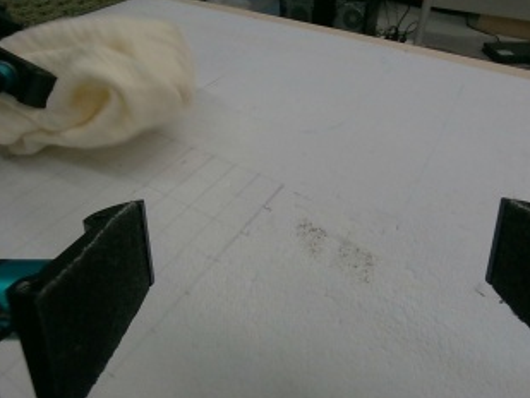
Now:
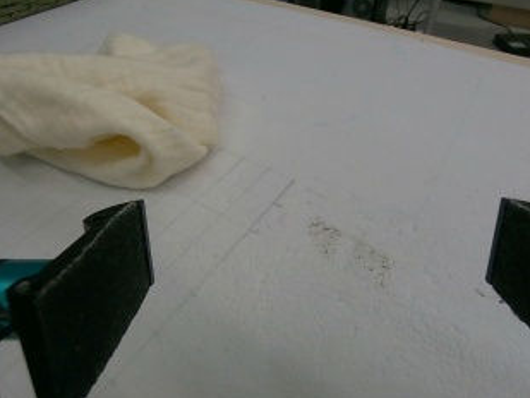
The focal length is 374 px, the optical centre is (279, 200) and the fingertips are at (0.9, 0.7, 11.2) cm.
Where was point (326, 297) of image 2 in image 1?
[313, 293]
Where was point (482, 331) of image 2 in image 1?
[460, 322]
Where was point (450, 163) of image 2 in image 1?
[431, 166]
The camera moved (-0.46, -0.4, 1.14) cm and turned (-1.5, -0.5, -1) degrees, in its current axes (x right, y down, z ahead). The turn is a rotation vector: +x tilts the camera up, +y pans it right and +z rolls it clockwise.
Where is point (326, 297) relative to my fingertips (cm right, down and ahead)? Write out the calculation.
Match in image 1: (313, 293)
Lens distortion: small
With the camera's turn undone = (313, 293) rotated by (1.5, 0.5, 1) degrees = (315, 283)
Disparity in y = 283 - 297 = -14 px
Pixels from centre = 283 - 200 = 83 px
Depth = (focal length · move down - pixels from centre · move ahead) / disparity = (374 · (-0.4) - 83 · 1.14) / (-14) = (-149.6 - 94.62) / (-14) = -244.22 / (-14) = 17.4 cm
Right of the camera = (x - centre x) · depth / focal length = (326 - 279) · 17.4 / 374 = 2.2 cm
Down from the camera = (y - centre y) · depth / focal length = (297 - 200) · 17.4 / 374 = 4.5 cm
From the fingertips = (right, down, depth) - fingertips = (2.2, 4.5, 17.4) - (0.9, 0.7, 11.2) = (1.3, 3.8, 6.2) cm
Between the fingers? no
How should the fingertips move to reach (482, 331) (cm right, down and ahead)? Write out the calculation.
Match in image 1: (460, 322)
Lens distortion: small
With the camera's turn undone = (460, 322) rotated by (1.5, 0.5, 1) degrees = (460, 315)
Disparity in x = 460 - 482 = -22 px
Pixels from centre = 460 - 279 = 181 px
Depth = (focal length · move right - pixels from centre · move ahead) / disparity = (374 · (-0.46) - 181 · 1.14) / (-22) = (-172.04 - 206.34) / (-22) = -378.38 / (-22) = 17.2 cm
Right of the camera ≈ 9.5 cm
Down from the camera ≈ 6.1 cm
From the fingertips = (right, down, depth) - fingertips = (9.5, 6.1, 17.2) - (0.9, 0.7, 11.2) = (8.6, 5.4, 6.0) cm
Between the fingers? no
